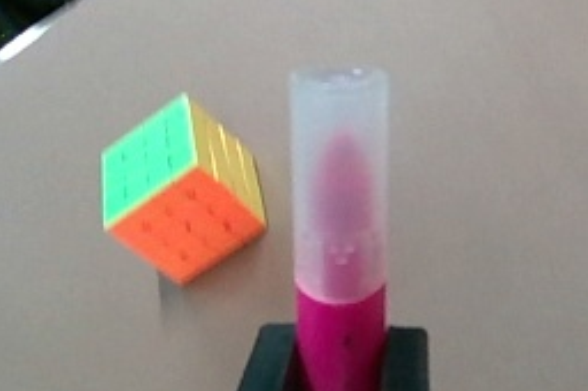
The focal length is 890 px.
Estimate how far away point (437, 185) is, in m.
0.42
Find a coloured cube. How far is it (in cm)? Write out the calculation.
Location: (184, 198)
Opposite edges: (134, 131), (227, 257)
Apparent size = √((227 - 134)² + (257 - 131)²) = 157 px
Actual size ≈ 8.4 cm
Distance = focal length × actual size / apparent size = 890 × 8.4 / 157 = 47.6 cm
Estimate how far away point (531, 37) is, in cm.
45.4
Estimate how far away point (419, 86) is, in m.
0.48
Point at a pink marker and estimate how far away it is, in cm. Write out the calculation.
Location: (336, 104)
Opposite edges: (299, 346), (382, 346)
Apparent size = 382 - 299 = 83 px
Actual size ≈ 1.3 cm
Distance = focal length × actual size / apparent size = 890 × 1.3 / 83 = 13.9 cm
